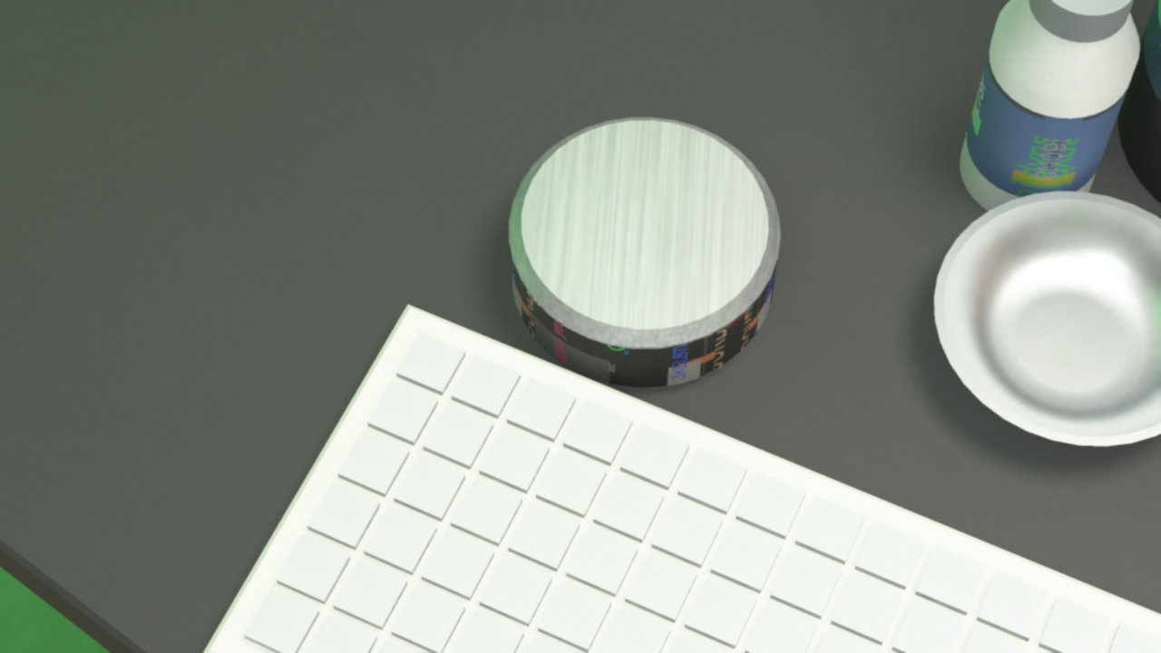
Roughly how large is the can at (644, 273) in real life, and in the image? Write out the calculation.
Physical size ≈ 8.8 cm
Opposite edges: (644, 117), (644, 388)
Size in pixels = 388 - 117 = 271 px
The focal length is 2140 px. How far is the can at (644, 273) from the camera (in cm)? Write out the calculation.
Distance = focal length × physical size / size in pixels = 2140 × 8.8 / 271 = 69.5 cm
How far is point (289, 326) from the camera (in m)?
0.688
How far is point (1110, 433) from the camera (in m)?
0.653
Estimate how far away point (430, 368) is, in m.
0.660
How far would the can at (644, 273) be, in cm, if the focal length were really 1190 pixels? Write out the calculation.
Distance = focal length × physical size / size in pixels = 1190 × 8.8 / 271 = 38.6 cm
